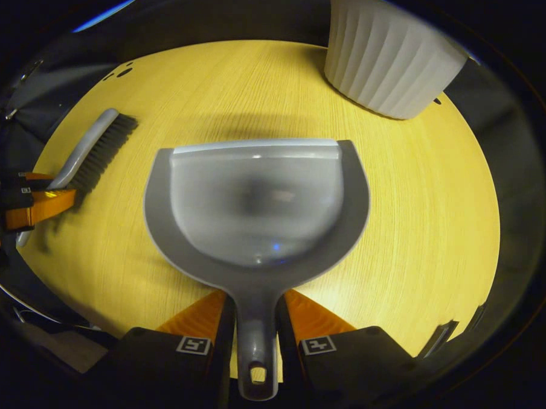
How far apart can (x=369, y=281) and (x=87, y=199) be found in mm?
358

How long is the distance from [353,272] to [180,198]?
18.1 cm

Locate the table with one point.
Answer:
(427,213)

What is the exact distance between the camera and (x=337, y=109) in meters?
0.222

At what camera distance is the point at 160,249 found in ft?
0.401

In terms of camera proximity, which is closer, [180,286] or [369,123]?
[180,286]

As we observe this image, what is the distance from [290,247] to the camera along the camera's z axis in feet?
0.522

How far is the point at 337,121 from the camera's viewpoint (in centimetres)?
21.4

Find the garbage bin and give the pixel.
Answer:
[388, 54]

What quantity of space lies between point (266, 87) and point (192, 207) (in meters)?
0.216

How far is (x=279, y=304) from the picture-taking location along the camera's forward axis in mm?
111

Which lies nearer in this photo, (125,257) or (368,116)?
(125,257)

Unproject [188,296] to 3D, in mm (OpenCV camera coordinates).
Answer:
(-77, 99, 150)

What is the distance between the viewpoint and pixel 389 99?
166 mm

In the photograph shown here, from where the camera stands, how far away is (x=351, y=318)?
0.148 meters

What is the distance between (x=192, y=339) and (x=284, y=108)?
0.865ft

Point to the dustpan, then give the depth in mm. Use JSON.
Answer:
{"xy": [258, 208], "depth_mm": 166}

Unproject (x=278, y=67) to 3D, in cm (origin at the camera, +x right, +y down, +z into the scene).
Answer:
(1.7, -26.7, 25.2)

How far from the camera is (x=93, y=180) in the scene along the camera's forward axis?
0.561 ft

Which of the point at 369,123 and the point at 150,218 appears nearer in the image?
the point at 150,218
